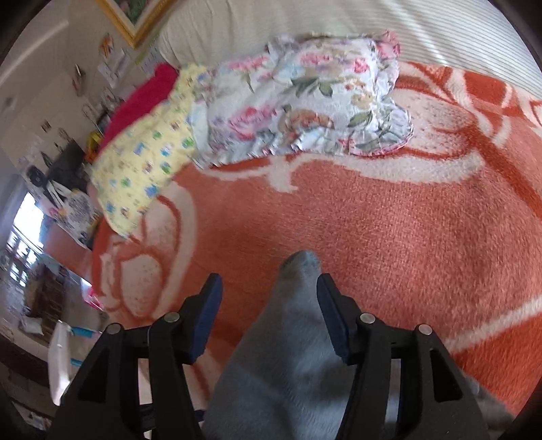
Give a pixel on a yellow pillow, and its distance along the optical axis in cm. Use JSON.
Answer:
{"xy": [146, 162], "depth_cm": 41.7}

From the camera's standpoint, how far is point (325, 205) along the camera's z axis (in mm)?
259

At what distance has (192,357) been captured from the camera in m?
0.061

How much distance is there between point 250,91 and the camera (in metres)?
0.353

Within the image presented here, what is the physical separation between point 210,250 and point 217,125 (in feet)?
0.874

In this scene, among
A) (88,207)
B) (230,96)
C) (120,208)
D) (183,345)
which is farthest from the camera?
(88,207)

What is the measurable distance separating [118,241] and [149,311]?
31.3 centimetres

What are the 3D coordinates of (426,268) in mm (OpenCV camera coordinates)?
(165, 47, 167)

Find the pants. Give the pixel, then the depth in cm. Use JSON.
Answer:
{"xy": [298, 338], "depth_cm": 13.7}

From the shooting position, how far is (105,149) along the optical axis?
1.540ft

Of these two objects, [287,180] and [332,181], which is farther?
[287,180]

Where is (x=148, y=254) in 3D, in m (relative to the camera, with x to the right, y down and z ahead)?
(-0.260, 0.069, 0.398)

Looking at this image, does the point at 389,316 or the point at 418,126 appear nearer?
the point at 389,316

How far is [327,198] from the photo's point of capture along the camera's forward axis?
263 millimetres

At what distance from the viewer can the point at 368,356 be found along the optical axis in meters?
0.053

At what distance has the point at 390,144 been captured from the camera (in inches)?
9.94

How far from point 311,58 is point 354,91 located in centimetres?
11.5

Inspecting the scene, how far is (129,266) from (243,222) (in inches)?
12.86

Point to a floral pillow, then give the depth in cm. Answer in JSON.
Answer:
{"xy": [305, 98], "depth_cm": 29.1}

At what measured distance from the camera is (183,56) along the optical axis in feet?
1.484
